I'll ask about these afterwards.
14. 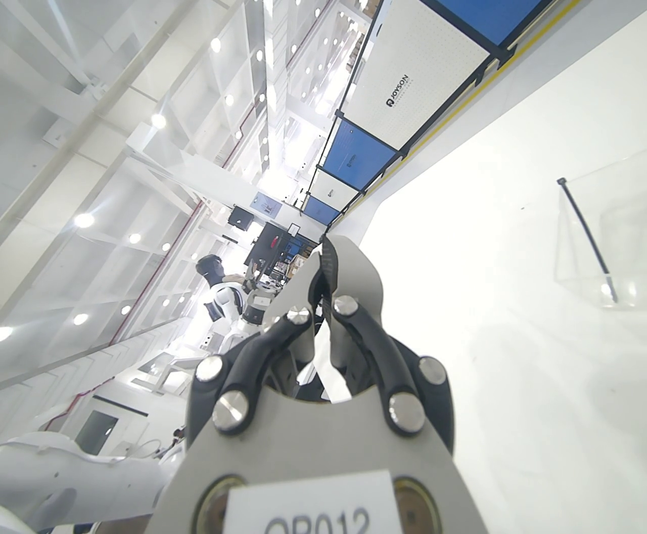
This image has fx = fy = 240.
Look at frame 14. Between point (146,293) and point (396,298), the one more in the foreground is point (396,298).
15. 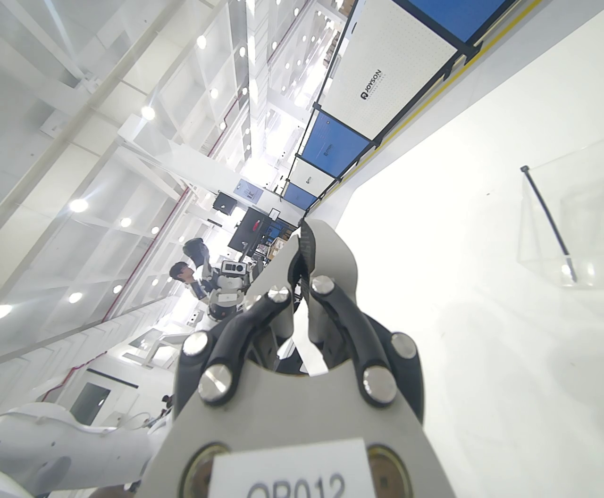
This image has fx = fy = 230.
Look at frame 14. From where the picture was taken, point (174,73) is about 433 centimeters away.
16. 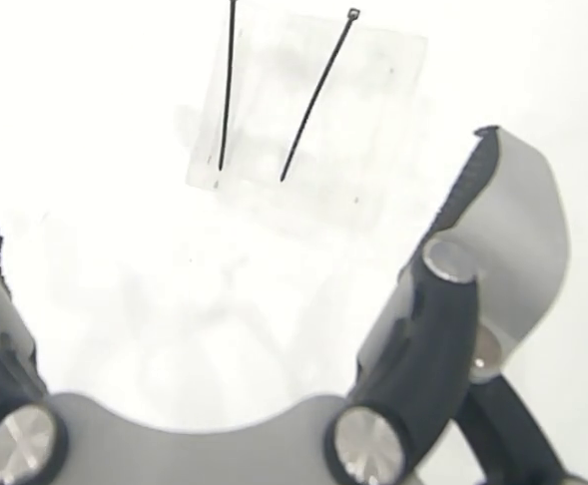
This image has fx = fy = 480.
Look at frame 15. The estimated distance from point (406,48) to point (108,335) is 783 centimeters.
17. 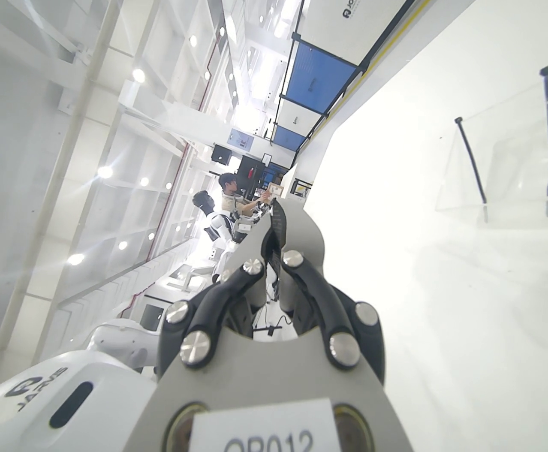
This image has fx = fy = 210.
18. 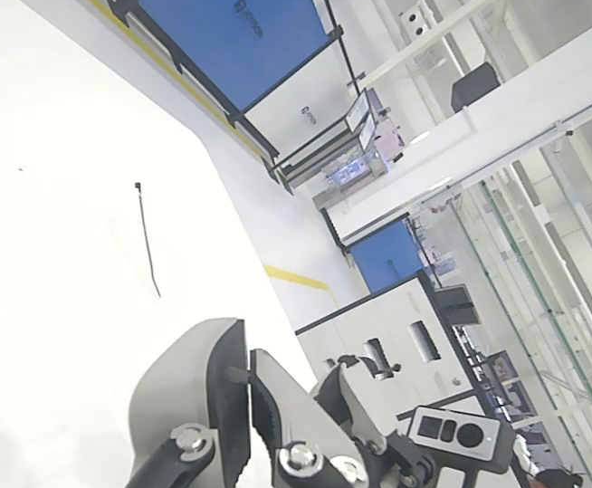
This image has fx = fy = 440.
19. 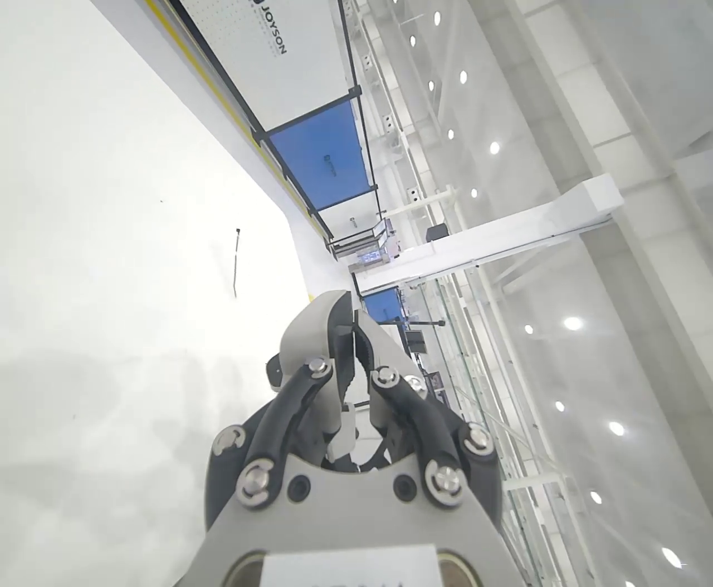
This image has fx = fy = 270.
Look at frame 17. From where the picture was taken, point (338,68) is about 251 centimeters away.
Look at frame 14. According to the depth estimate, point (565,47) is 121 centimeters from the camera.
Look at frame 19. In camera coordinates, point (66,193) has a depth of 19 centimeters.
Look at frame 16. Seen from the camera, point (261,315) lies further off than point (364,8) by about 4 centimeters.
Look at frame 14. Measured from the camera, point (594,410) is 14 centimeters away.
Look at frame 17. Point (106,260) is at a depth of 483 centimeters.
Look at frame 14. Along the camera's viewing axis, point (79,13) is 332 centimeters out.
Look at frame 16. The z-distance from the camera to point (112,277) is 26 centimeters.
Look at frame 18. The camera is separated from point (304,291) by 281 centimeters.
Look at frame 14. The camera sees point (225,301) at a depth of 167 centimeters.
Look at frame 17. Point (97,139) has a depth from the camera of 377 centimeters.
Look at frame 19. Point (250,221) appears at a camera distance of 49 centimeters.
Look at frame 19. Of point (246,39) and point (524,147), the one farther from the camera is point (524,147).
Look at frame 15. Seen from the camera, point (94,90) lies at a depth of 391 centimeters.
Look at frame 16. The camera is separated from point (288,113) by 24 centimeters.
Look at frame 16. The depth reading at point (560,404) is 27 centimeters.
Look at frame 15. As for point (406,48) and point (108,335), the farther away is point (108,335).
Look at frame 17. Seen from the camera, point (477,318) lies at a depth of 15 centimeters.
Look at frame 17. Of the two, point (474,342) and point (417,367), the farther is point (417,367).
